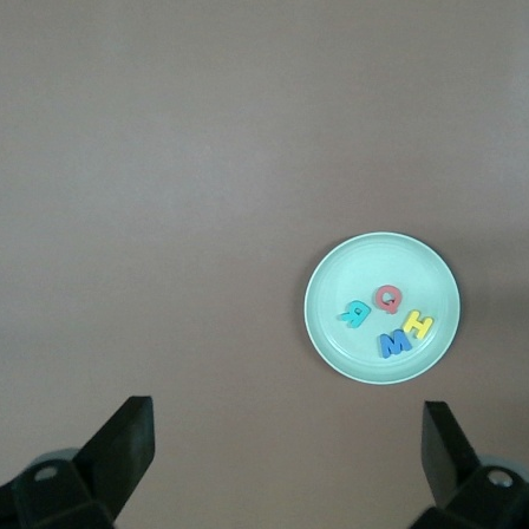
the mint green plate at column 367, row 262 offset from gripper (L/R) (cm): right 7.5
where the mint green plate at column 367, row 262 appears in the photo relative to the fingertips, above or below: above
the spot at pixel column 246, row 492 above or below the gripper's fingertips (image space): below
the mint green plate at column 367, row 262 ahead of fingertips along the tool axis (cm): 44.0
